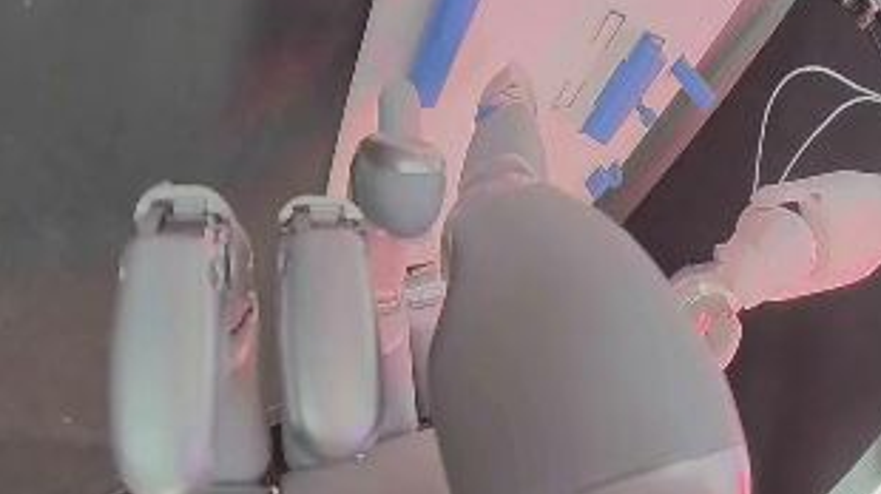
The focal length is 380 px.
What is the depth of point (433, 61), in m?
0.13
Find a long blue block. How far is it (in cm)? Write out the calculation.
Position in the image: (646, 63)
Endpoints: (591, 138), (659, 40)
Apparent span = sqrt((659 - 591)**2 + (138 - 40)**2) = 119 px
Real span ~ 6.5 cm
Depth = focal length * real span / apparent span = 380 * 6.5 / 119 = 20.8 cm
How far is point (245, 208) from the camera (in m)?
0.14
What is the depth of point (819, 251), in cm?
34.3
